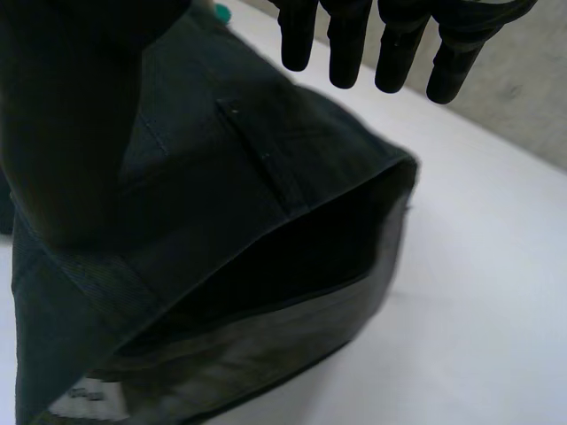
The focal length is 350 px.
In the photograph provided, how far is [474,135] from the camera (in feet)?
1.967

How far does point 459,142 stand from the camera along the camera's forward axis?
1.835 feet

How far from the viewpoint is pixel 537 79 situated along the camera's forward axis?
557 mm

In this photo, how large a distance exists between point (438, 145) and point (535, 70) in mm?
213

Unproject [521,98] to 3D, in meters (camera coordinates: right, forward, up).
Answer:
(0.405, 0.581, 0.186)

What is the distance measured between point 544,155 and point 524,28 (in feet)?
0.687

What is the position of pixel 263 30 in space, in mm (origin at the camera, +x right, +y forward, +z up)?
(-34, 698, 360)

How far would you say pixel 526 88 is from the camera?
570mm

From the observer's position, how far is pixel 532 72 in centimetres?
55.8

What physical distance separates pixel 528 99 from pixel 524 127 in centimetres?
4.6

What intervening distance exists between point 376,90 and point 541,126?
0.914ft

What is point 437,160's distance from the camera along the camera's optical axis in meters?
0.493

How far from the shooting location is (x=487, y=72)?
59.4 centimetres

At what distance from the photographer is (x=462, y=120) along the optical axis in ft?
2.066

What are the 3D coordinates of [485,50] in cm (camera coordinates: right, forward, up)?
(34.6, 58.1, 26.9)

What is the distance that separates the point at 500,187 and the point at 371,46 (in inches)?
14.85

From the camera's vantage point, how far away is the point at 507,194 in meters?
0.489
